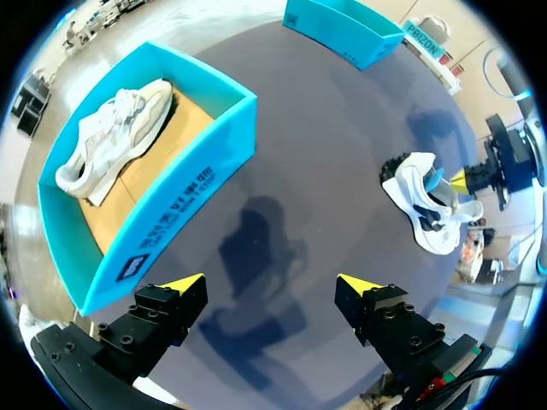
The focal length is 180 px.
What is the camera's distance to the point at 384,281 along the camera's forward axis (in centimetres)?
29.5

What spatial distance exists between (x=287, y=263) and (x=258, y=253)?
50mm

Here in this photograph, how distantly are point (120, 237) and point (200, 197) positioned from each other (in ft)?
0.431

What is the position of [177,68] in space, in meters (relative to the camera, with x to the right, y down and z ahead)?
(-0.157, -0.232, 0.200)

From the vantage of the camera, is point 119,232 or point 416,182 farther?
point 416,182

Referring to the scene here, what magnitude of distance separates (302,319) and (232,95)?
1.162 ft

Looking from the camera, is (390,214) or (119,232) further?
(390,214)

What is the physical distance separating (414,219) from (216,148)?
0.391 m

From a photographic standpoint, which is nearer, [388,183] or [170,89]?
[170,89]

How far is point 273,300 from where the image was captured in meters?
0.273

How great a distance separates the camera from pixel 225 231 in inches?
10.93

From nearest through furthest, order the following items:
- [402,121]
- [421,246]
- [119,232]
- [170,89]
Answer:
1. [119,232]
2. [170,89]
3. [421,246]
4. [402,121]

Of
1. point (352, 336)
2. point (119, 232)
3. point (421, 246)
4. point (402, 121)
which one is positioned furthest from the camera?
point (402, 121)

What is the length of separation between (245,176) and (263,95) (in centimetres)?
17.7

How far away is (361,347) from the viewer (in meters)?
0.277

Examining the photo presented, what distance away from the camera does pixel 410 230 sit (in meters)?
0.313

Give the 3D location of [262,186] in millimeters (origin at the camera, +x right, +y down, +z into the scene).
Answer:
(-15, -36, 291)

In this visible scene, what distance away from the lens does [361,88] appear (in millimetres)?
341

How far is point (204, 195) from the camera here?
252 mm

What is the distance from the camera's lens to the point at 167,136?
0.278m

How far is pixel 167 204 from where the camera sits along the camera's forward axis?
17.6cm

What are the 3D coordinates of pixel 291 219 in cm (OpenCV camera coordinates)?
(3.0, 1.8, 28.9)

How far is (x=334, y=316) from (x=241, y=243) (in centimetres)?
22.0
